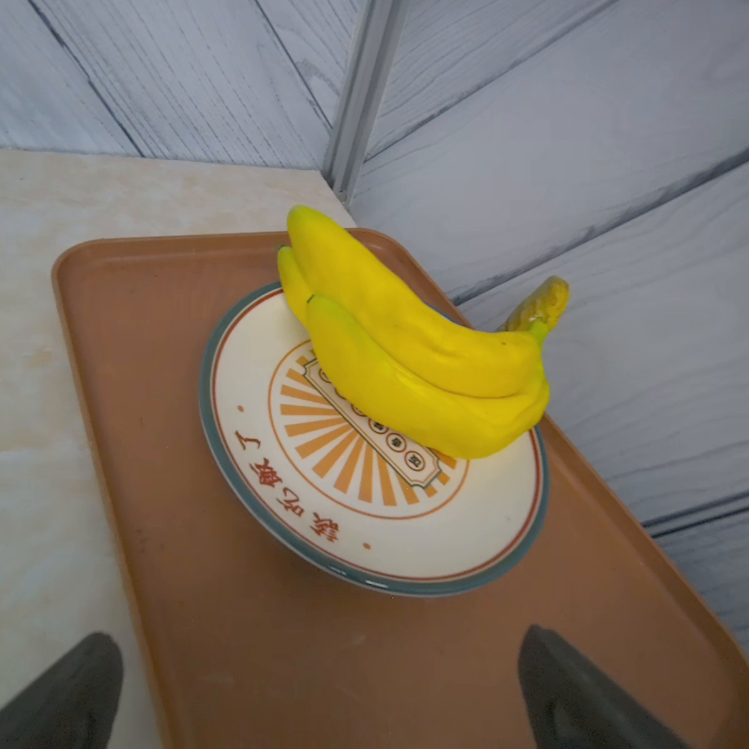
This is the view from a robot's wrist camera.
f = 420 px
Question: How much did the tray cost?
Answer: I can't tell the tray's price from a photo.

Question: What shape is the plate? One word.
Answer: Round

Question: How much further along its pointing direction must the tool tip go to reach the level of the brown tray at (152, 389)?
Answer: ~13 cm

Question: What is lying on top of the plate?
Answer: A bunch of yellow bananas

